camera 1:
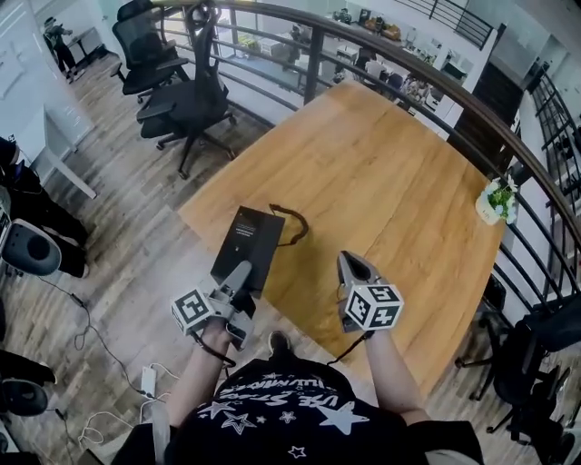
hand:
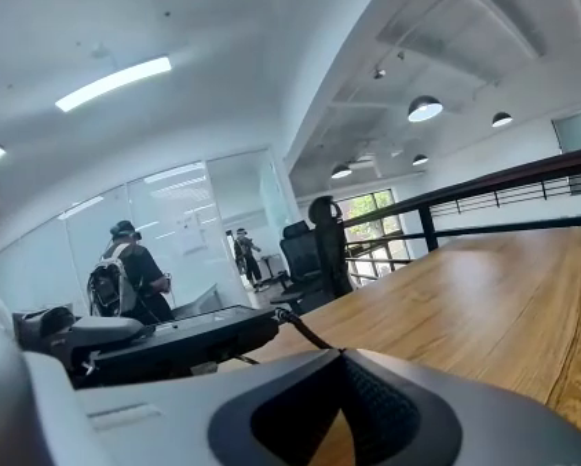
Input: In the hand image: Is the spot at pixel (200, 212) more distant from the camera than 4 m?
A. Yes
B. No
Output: B. No
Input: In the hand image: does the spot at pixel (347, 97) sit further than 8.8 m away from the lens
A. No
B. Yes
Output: A. No
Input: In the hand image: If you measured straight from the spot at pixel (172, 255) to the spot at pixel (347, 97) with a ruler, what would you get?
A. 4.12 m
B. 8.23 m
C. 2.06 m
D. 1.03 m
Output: A. 4.12 m
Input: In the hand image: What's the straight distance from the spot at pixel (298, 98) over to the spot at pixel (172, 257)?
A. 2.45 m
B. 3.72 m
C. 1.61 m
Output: A. 2.45 m
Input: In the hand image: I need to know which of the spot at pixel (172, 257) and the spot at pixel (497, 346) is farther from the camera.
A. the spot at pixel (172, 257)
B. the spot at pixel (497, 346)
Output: A. the spot at pixel (172, 257)
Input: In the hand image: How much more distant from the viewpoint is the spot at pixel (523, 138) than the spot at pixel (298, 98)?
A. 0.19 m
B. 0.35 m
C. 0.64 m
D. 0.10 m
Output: C. 0.64 m
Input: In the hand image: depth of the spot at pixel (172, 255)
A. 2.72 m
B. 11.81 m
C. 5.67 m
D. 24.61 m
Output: A. 2.72 m
